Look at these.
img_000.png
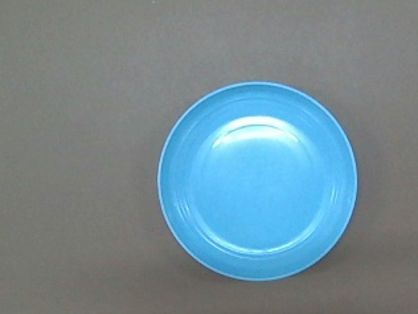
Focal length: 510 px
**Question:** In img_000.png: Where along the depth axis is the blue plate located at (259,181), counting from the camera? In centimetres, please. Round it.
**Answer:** 53 cm.

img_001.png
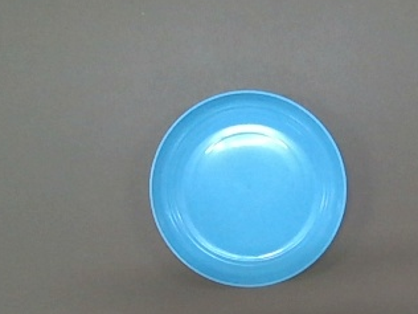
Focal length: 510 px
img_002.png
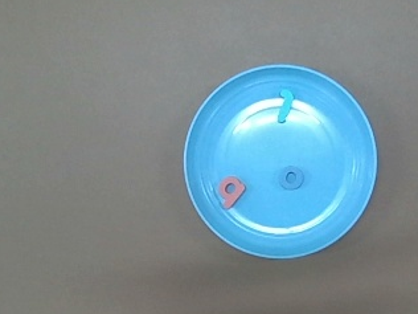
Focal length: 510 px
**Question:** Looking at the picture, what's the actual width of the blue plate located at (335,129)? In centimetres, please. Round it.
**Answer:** 20 cm.

